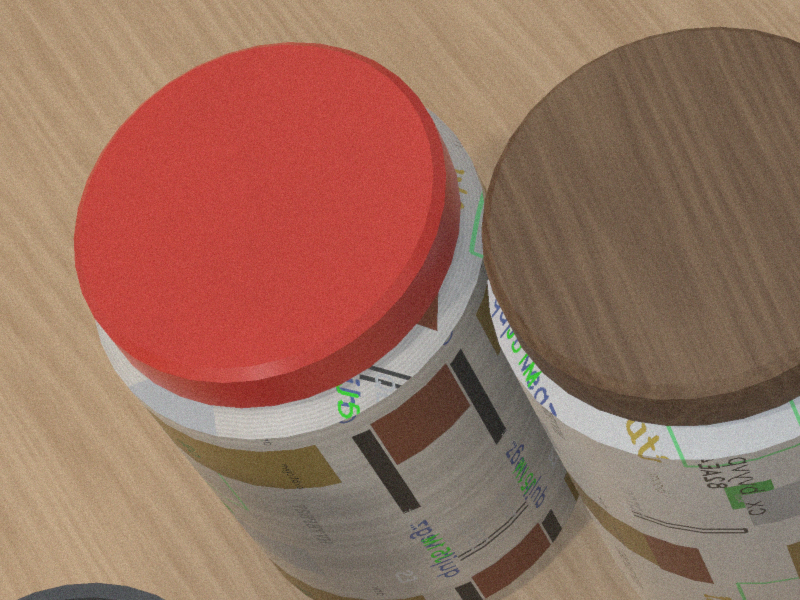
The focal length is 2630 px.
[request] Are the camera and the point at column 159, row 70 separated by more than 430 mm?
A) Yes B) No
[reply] A
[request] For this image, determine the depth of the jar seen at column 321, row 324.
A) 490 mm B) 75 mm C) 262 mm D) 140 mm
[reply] A
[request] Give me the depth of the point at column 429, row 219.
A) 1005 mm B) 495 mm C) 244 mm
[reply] B
